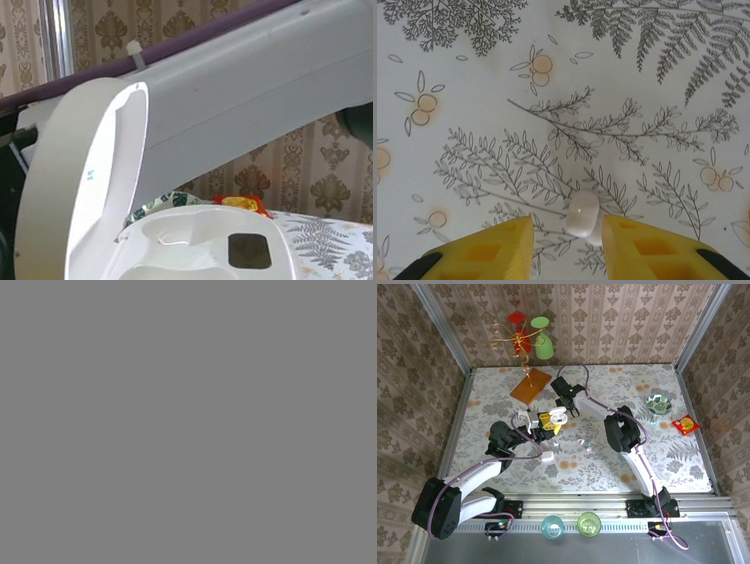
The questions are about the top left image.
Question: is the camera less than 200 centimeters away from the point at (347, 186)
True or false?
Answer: True.

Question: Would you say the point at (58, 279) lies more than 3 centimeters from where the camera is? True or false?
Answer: True.

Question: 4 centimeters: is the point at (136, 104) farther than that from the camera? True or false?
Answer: True.

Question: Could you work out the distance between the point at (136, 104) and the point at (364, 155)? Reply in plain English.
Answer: The Euclidean distance from the point at (136, 104) to the point at (364, 155) measures 68.8 centimeters.

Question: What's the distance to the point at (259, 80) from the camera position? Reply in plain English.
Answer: The depth of the point at (259, 80) is 19.6 centimeters.

